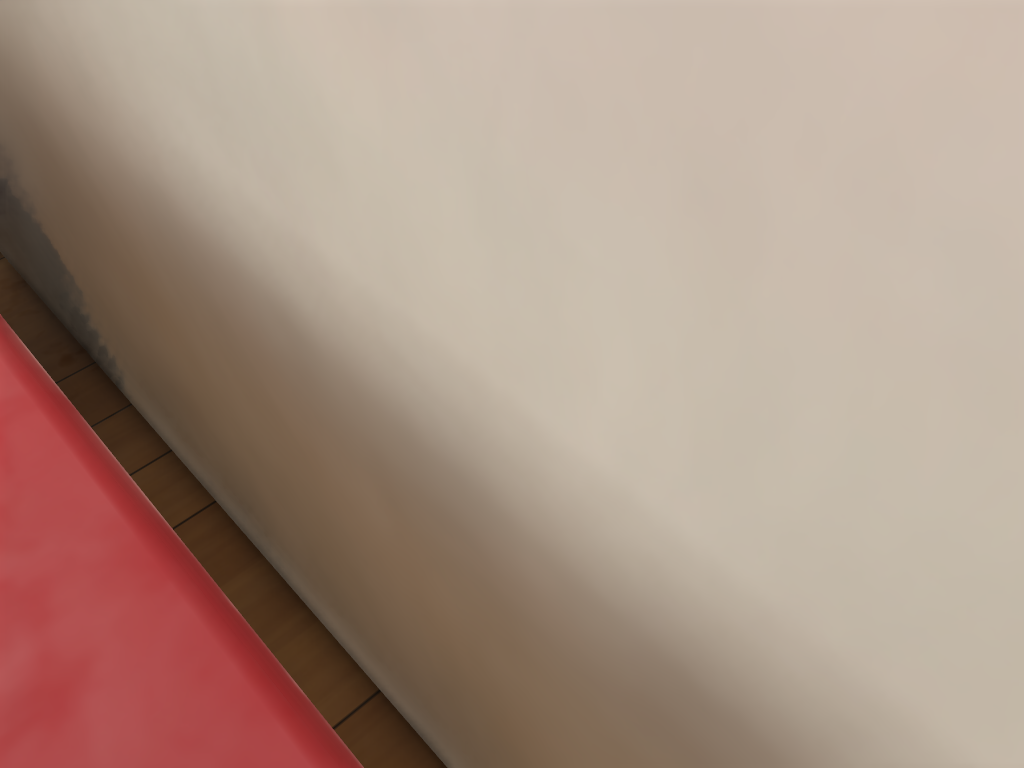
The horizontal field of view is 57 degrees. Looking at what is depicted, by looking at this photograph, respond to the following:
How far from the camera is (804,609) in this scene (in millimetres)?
319

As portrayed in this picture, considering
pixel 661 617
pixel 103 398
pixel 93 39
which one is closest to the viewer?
pixel 661 617

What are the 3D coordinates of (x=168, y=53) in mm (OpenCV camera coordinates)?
(-184, -177, 501)

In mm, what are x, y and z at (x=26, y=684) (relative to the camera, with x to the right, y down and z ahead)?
(-118, 73, 227)

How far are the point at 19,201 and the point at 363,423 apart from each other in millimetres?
816

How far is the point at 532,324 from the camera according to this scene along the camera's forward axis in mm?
358

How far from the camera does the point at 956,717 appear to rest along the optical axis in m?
0.287

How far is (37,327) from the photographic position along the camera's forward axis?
1.473 meters

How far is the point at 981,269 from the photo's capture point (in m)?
0.200

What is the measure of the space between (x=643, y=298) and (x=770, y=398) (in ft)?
0.168

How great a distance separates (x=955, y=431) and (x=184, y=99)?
0.445 m

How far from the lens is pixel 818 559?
298mm

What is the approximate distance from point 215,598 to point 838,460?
17.6 cm

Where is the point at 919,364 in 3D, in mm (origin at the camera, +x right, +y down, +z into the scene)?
(99, -5, 227)

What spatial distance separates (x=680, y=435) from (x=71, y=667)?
0.196 metres

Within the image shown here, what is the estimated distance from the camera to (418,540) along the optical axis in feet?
2.039

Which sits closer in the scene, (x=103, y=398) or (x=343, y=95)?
(x=343, y=95)

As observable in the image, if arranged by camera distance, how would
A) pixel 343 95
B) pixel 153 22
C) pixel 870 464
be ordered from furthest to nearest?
pixel 153 22
pixel 343 95
pixel 870 464

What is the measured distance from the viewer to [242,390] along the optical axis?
78.0cm

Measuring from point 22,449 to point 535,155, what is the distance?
7.13 inches

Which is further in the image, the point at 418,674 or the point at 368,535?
the point at 418,674

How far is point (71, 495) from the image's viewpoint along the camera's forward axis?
267 millimetres

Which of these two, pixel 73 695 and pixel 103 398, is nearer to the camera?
pixel 73 695
